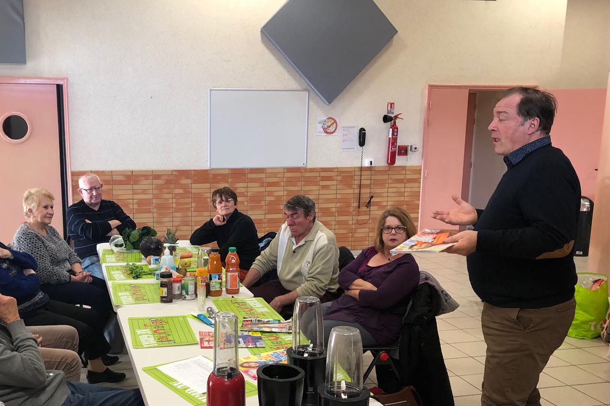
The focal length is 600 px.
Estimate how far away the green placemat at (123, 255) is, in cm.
453.3
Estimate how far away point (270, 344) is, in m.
2.61
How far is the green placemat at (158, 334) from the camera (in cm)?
277.1
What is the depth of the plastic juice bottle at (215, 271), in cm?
350.0
